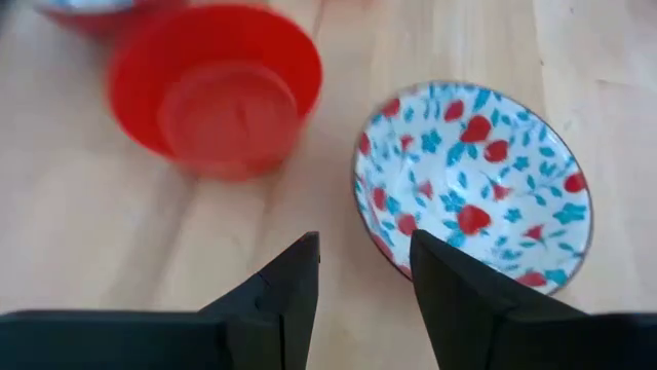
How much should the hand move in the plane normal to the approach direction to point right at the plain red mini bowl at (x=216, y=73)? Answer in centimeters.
To line the gripper up with the plain red mini bowl at (x=216, y=73) in its own frame, it should move 9.3 centimeters left and 4.8 centimeters up.

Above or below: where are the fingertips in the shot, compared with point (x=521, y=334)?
The fingertips appear above point (x=521, y=334) in the shot.

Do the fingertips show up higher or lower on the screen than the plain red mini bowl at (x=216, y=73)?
The fingertips are lower in the shot.

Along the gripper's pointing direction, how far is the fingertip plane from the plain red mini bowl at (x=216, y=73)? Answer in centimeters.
The remaining forward travel before the fingers are even with the plain red mini bowl at (x=216, y=73) is 15.4 centimeters.

